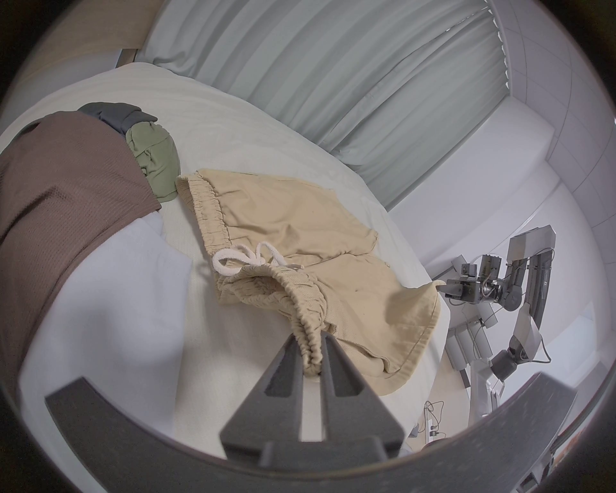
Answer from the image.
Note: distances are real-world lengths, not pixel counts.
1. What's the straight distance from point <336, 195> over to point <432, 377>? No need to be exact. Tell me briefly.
Just about 63 centimeters.
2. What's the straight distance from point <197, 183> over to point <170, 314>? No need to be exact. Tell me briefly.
Just about 14 centimeters.
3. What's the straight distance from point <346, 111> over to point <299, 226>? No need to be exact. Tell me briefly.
Just about 126 centimeters.
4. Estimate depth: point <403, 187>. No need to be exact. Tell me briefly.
Roughly 182 centimeters from the viewpoint.
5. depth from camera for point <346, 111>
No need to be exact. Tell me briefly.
Depth: 100 centimeters.
